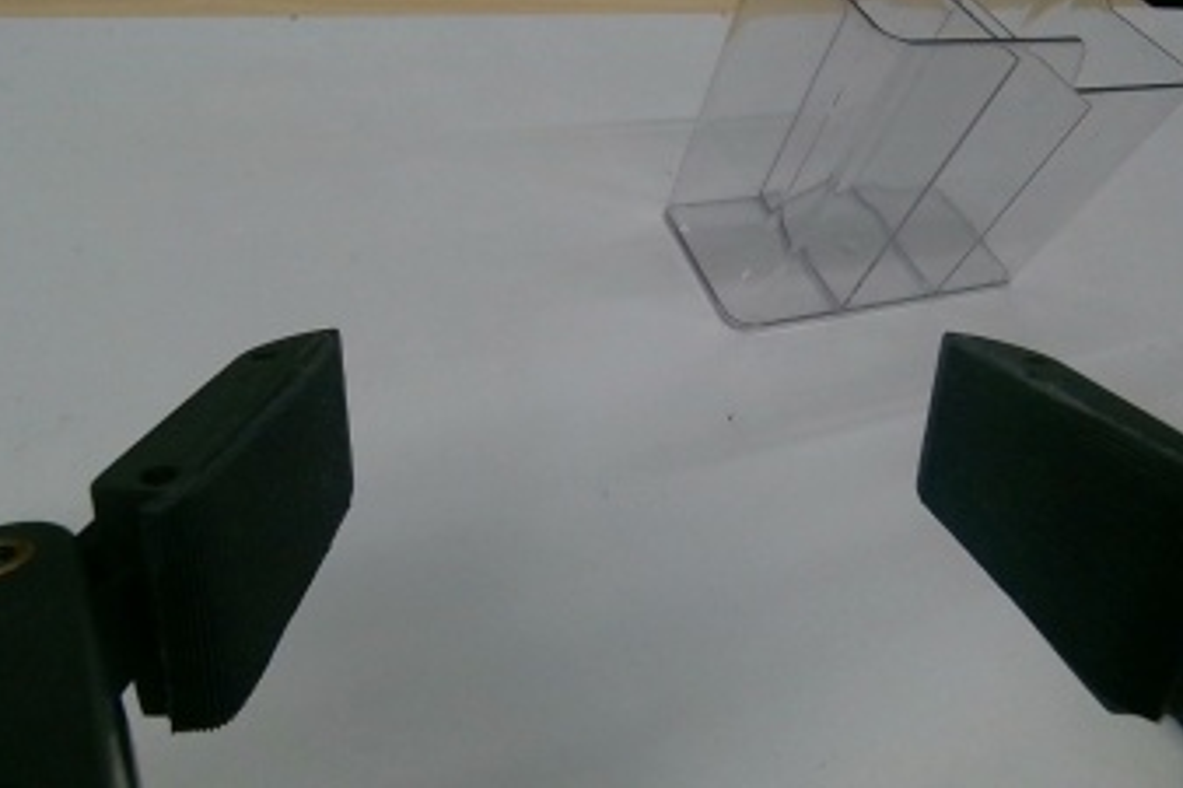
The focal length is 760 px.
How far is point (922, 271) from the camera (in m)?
0.254
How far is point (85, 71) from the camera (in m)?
0.260
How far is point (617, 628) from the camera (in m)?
0.180
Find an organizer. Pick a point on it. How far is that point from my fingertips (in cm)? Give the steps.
Where the fingertips would meet: pixel (656, 381), depth ~ 11.2 cm
Organizer: pixel (939, 92), depth ~ 18.3 cm
Forward = object depth - fingertip depth = 18.3 - 11.2 = 7.1 cm
Right of the fingertips ~ 7.5 cm
Down from the fingertips ~ -6.9 cm
Total distance = sqrt(forward**2 + right**2 + down**2) = sqrt(7.1**2 + 7.5**2 + (-6.9)**2) = 12.4 cm
